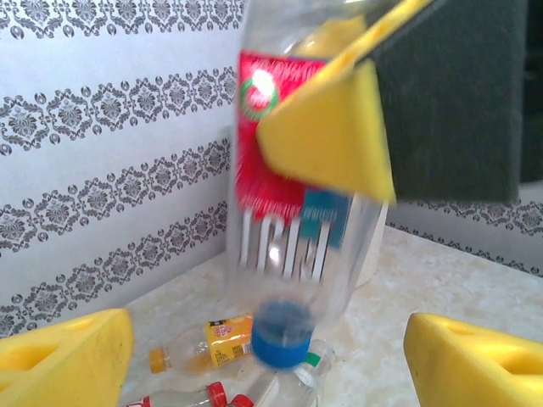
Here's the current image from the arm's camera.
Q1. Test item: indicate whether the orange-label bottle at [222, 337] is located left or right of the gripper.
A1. Left.

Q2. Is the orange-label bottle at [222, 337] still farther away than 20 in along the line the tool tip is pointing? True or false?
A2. False.

